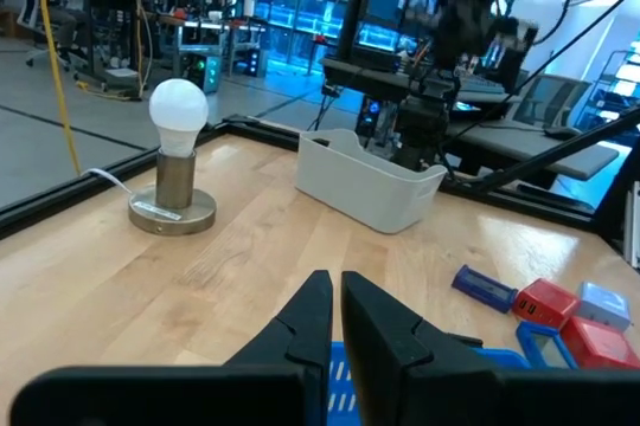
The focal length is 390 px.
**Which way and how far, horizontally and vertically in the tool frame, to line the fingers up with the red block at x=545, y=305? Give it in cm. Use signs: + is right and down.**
(23.5, 15.7)

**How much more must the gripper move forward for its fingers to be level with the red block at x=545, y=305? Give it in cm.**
23.1

